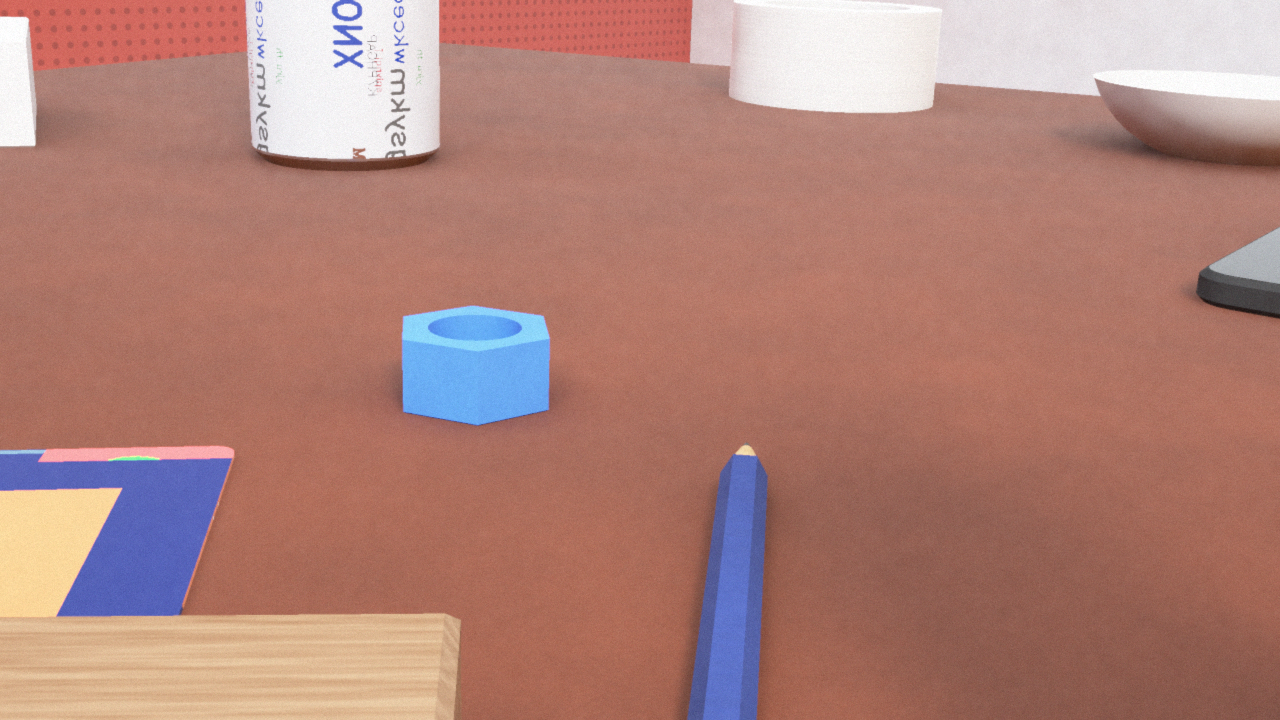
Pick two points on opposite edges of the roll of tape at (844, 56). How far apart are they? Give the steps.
Physical span ≈ 10.3 cm
Edges: (731, 50), (936, 61)
Span in pixels = √((936 − 731)² + (61 − 50)²) = 205 px
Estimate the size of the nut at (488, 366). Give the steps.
Physical span ≈ 2.5 cm
Edges: (403, 366), (548, 366)
Span in pixels = 548 − 403 = 145 px
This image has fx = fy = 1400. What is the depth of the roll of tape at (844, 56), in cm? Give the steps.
Distance from the camera = focal length × physical span ÷ span in pixels = 1400 × 10.3 ÷ 205 = 70.3 cm
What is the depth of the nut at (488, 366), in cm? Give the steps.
Distance from the camera = focal length × physical span ÷ span in pixels = 1400 × 2.5 ÷ 145 = 24.1 cm
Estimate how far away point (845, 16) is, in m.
0.672
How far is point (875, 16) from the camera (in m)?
0.673
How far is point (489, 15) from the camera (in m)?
3.895
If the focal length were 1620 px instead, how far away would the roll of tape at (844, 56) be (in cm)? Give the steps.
Distance from the camera = focal length × physical span ÷ span in pixels = 1620 × 10.3 ÷ 205 = 81.4 cm
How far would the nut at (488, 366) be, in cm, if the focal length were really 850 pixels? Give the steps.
Distance from the camera = focal length × physical span ÷ span in pixels = 850 × 2.5 ÷ 145 = 14.7 cm
